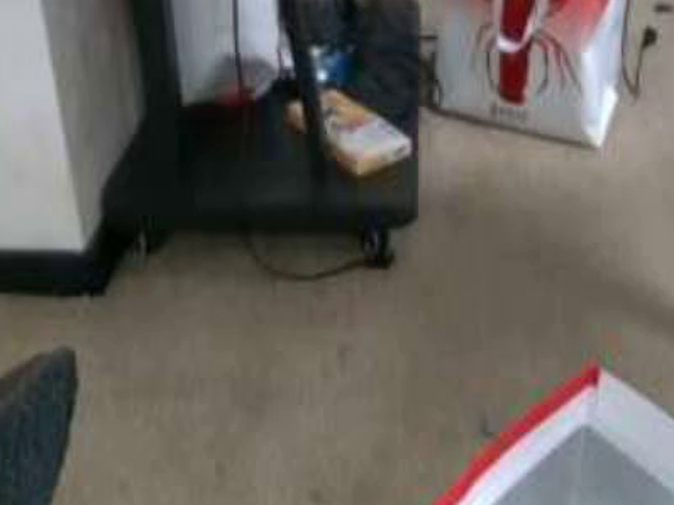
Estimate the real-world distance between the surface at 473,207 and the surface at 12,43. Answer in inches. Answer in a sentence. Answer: It's about 24.4 inches.
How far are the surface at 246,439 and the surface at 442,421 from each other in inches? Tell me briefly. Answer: Around 8.1 inches.
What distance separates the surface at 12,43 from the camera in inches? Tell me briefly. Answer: Somewhere near 36.4 inches.
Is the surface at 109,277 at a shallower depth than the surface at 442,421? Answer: No
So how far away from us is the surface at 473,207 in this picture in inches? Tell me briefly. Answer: 46.4 inches from the camera.
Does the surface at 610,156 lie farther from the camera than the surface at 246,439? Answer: Yes
